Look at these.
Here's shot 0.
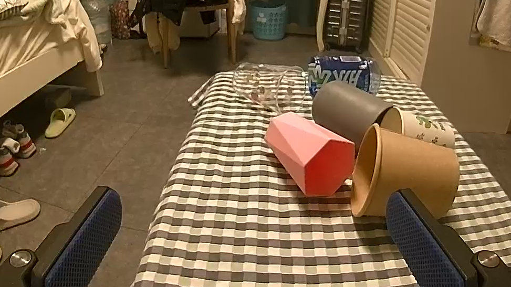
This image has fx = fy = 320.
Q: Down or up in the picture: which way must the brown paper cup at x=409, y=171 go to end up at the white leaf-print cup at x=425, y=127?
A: up
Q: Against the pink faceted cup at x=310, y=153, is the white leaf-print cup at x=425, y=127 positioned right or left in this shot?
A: right
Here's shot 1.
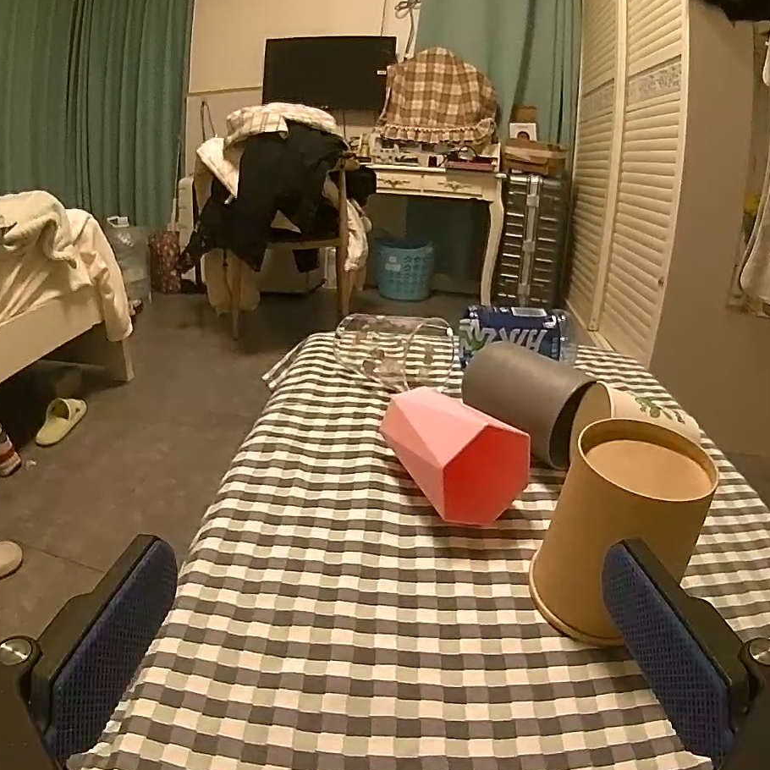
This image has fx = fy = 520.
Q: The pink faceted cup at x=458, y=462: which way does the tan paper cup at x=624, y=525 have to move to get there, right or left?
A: left
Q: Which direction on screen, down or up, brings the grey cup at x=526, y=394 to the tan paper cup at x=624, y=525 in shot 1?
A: down
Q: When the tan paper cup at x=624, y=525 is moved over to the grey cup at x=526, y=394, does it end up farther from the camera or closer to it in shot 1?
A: farther
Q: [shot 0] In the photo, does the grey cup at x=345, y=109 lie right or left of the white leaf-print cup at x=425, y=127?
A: left
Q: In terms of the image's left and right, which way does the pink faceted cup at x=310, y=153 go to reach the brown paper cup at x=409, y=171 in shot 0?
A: right
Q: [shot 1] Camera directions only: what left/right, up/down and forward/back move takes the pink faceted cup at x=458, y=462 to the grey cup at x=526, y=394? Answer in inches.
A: right by 2.3 inches, then up by 1.5 inches, then forward by 3.0 inches
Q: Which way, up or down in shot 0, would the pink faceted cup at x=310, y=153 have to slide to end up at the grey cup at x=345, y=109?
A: up
